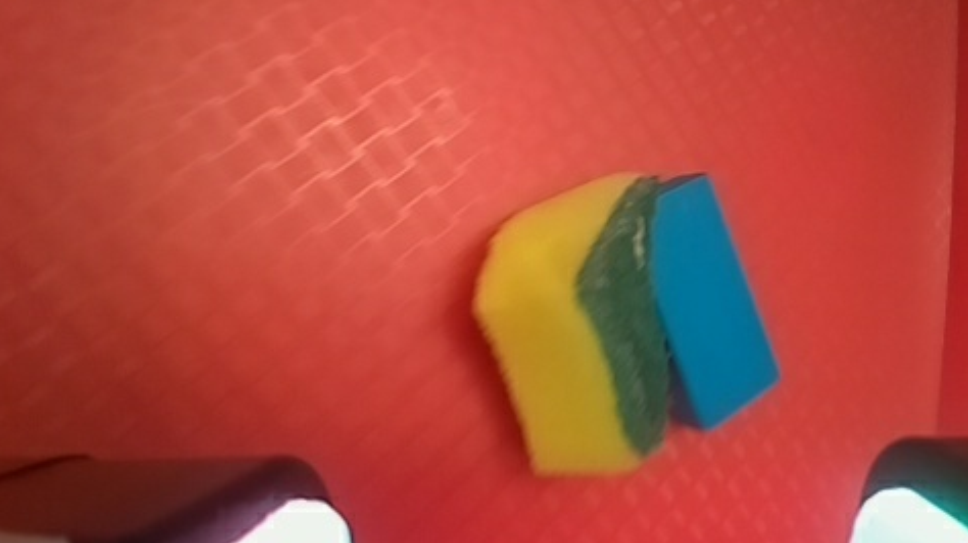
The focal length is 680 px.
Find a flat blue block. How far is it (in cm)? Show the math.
Position in the image: (709, 297)
Endpoints: (674, 184), (738, 412)
Span in pixels = sqrt((738 - 674)**2 + (412 - 184)**2) = 237 px
Actual span ~ 6.2 cm
Distance from the camera = focal length * actual span / span in pixels = 680 * 6.2 / 237 = 17.8 cm
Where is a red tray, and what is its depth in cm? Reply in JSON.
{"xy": [272, 7], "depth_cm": 14.3}
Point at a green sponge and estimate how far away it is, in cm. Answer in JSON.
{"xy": [566, 323], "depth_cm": 13.2}
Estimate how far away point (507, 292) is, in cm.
13.6
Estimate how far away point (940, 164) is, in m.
0.239
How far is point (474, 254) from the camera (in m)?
0.163
